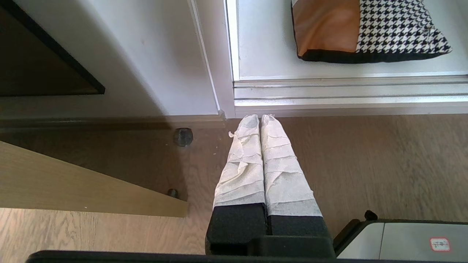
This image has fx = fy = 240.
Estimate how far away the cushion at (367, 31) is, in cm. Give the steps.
Actual span ≈ 39.3 cm
Edge pixels: (294, 31), (440, 31)
Span in pixels = 440 - 294 = 146 px
Depth = focal length · actual span / span in pixels = 240 · 39.3 / 146 = 64.6 cm
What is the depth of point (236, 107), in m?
0.750
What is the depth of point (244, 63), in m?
0.781
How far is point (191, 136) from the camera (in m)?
0.782
